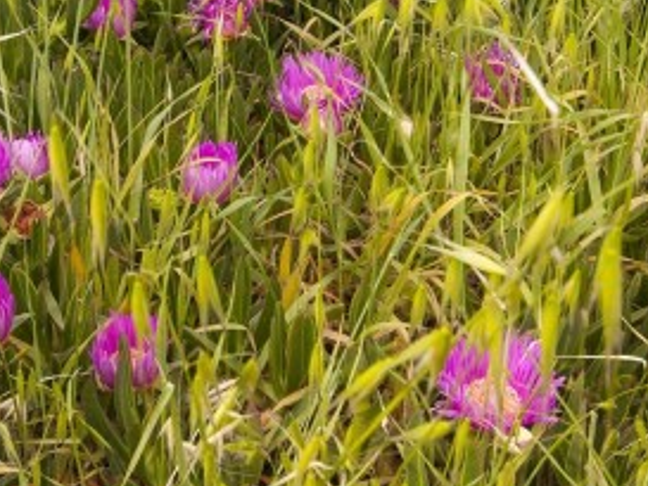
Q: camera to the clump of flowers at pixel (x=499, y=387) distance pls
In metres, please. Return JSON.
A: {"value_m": 1.38}
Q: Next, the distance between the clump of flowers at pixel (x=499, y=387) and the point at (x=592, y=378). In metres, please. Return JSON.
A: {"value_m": 0.18}
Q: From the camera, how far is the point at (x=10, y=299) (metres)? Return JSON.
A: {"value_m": 1.53}
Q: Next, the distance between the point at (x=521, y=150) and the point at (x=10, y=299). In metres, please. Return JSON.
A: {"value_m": 0.38}
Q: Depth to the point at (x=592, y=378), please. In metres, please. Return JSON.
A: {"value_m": 1.54}
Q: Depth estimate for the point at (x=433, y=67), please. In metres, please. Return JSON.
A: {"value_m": 1.73}
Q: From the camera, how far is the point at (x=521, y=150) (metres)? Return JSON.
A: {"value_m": 1.65}
